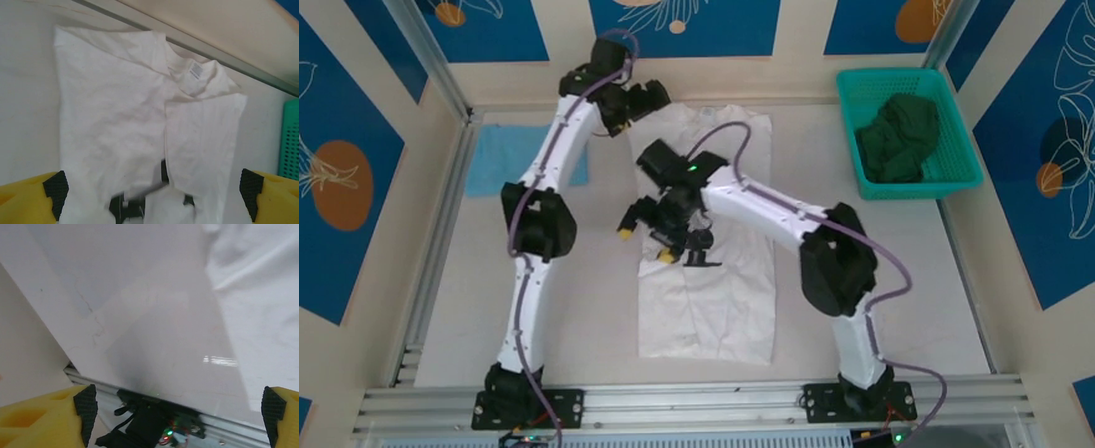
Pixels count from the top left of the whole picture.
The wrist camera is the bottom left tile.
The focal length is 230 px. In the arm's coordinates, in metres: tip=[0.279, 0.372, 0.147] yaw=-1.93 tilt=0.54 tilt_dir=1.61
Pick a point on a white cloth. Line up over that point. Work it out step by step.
White cloth: pixel (294, 263)
Spot straight below the gripper: (259, 268)
Gap right in the image ≈ 0.024 m
Gap up in the image ≈ 0.010 m
Image right, in the arm's axes = (cos(yaw), sin(yaw)) = (cos(-1.93), sin(-1.93)) = (-0.352, -0.936)
Image up, in the arm's axes = (-sin(yaw), cos(yaw)) = (0.936, -0.352)
Move = gap right × image right + gap up × image up = 0.024 × (-0.352, -0.936) + 0.010 × (0.936, -0.352) = (0.001, -0.026) m
Target = tip + move = (0.279, 0.372) + (0.001, -0.026) = (0.280, 0.346) m
Length of the move = √(0.001² + (-0.026)²) = 0.026 m
Lined up already (within 0.02 m)? 0.026 ≥ 0.02, so no
